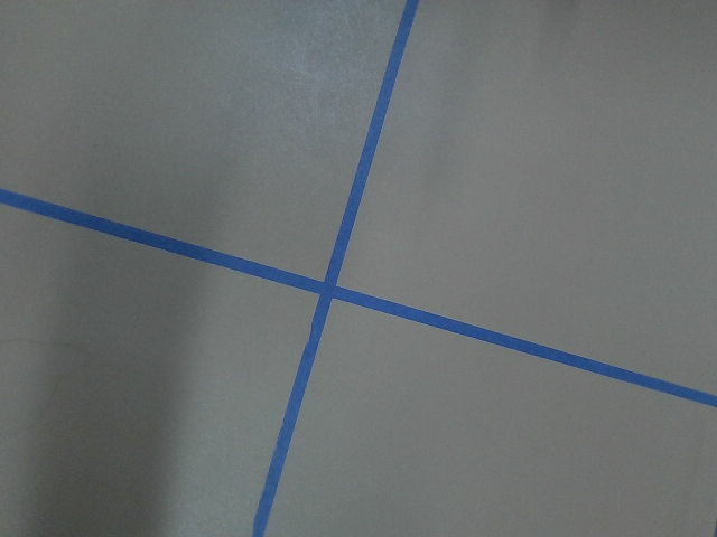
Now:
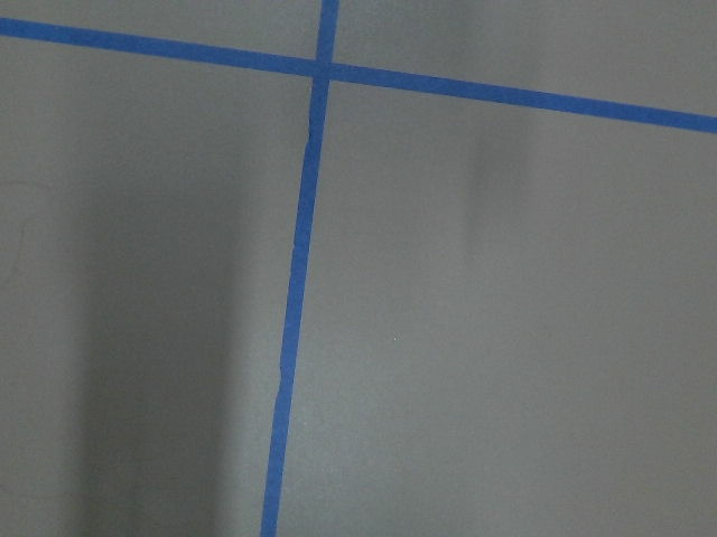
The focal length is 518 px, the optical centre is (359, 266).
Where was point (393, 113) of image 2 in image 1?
[376, 329]
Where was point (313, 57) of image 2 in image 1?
[322, 280]
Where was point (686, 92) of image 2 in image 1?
[584, 341]
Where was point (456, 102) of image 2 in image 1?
[423, 327]
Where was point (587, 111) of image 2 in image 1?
[515, 346]
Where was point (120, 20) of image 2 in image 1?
[177, 230]
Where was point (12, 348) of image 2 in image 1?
[20, 486]
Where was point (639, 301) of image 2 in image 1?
[539, 495]
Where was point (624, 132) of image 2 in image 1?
[540, 365]
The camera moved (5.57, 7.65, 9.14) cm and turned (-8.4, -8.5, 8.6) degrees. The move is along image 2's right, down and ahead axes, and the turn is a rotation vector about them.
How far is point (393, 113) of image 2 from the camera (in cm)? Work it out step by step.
In image 1: (376, 329)
Lens distortion: small
Without the rotation = (376, 329) rotated by (8.4, 8.5, -8.6) degrees = (457, 244)
Disparity in y = 244 - 113 = 131 px
Pixels from centre = 244 - 266 = -22 px
Depth = (focal length · move down - pixels from centre · move ahead) / disparity = (518 · 7.65 - (-22) · 9.14) / 131 = (3962.7 - (-201.08)) / 131 = 4163.78 / 131 = 31.8 cm
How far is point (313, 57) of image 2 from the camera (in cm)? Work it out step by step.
In image 1: (322, 280)
Lens distortion: small
Without the rotation = (322, 280) rotated by (8.4, 8.5, -8.6) degrees = (396, 204)
Disparity in y = 204 - 57 = 147 px
Pixels from centre = 204 - 266 = -62 px
Depth = (focal length · move down - pixels from centre · move ahead) / disparity = (518 · 7.65 - (-62) · 9.14) / 147 = (3962.7 - (-566.68)) / 147 = 4529.38 / 147 = 30.8 cm
